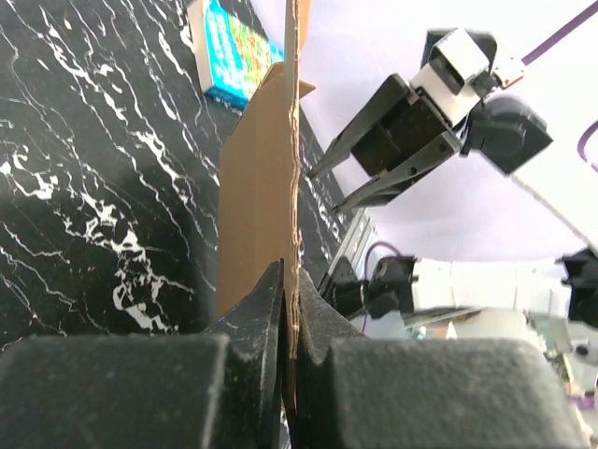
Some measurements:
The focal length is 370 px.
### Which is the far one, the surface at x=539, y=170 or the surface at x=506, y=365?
the surface at x=539, y=170

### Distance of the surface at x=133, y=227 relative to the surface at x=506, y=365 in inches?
14.4 inches

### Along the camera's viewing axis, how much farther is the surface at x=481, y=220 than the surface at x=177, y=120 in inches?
13.2 inches

